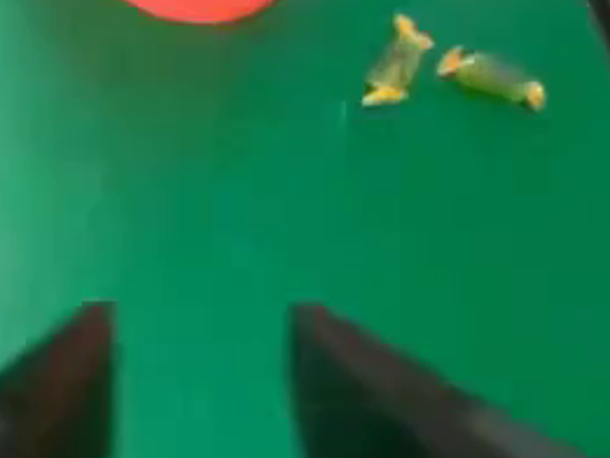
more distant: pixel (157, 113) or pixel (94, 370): pixel (157, 113)
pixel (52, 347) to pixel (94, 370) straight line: 0.009 metres
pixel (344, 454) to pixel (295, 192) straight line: 0.228 metres
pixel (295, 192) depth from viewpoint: 0.312 metres
